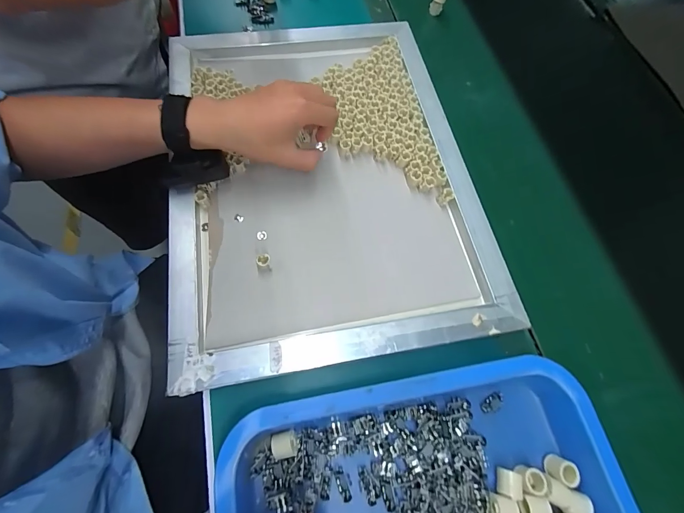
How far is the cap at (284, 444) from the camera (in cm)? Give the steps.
Endpoints: (285, 431), (285, 459)
Physical size: about 2.5 cm
Size in the image = 459 - 431 = 28 px
Focal length: about 340 px
Depth = focal length * physical size / size in the image = 340 * 2.5 / 28 = 30.4 cm
